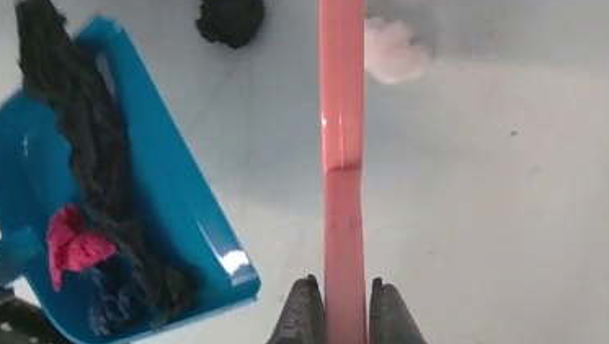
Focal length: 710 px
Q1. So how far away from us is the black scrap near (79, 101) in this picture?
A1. ~11.2 in

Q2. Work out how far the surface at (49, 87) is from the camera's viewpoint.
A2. ~11.3 in

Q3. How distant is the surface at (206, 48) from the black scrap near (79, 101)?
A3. ~4.4 in

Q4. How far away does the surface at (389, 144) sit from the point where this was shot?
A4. ~13.3 in

